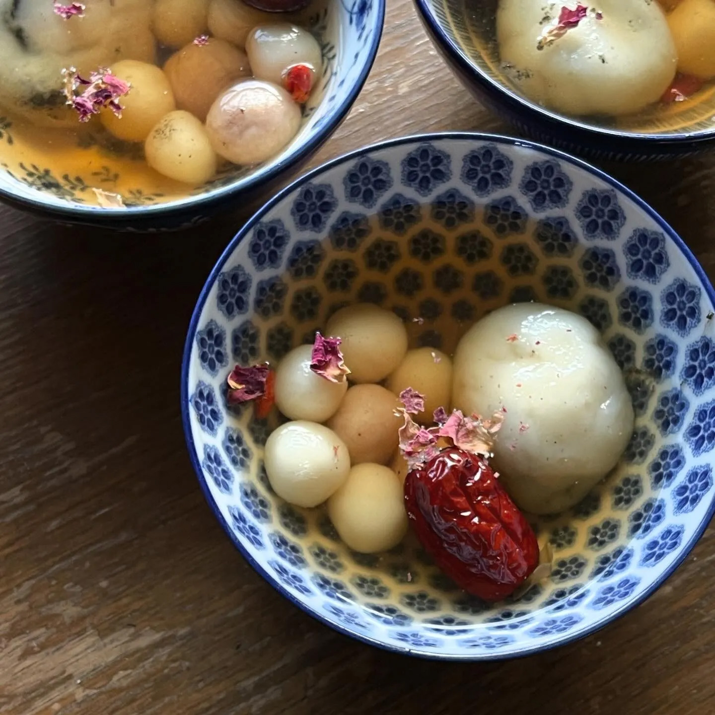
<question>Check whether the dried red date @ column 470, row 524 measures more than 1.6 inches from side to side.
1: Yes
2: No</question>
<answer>2</answer>
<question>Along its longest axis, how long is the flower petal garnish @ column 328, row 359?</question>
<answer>0.4 inches</answer>
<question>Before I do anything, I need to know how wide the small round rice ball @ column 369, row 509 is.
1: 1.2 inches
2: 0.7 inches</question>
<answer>2</answer>
